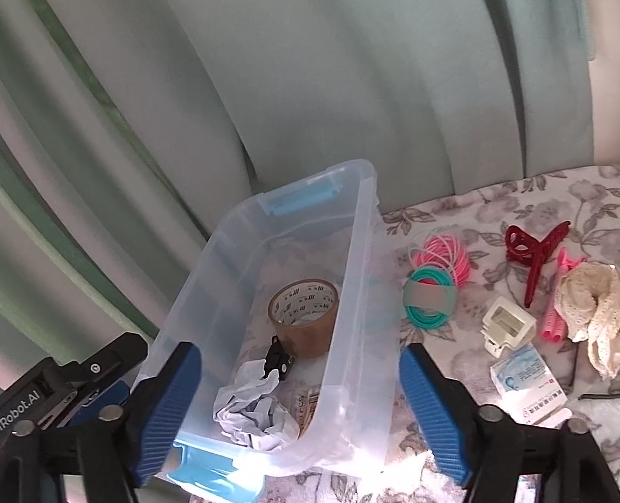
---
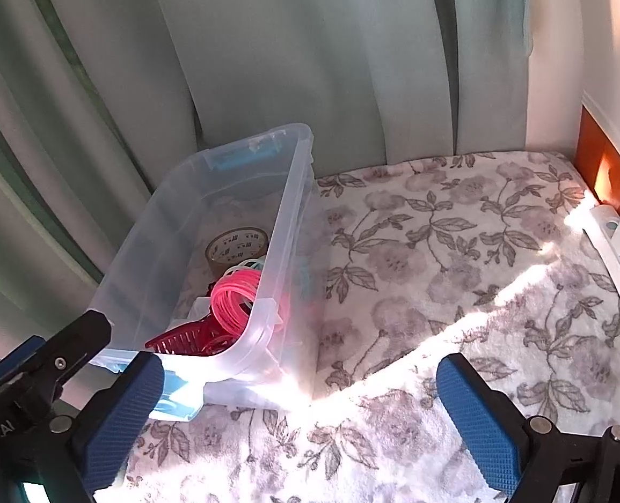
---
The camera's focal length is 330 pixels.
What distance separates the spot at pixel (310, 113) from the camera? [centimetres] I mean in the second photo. Roughly 44.8 centimeters.
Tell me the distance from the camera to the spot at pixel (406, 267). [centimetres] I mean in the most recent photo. 38.7 centimeters, roughly.
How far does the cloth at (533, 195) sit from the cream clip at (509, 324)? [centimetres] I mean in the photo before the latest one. My estimate is 22.9 centimeters.
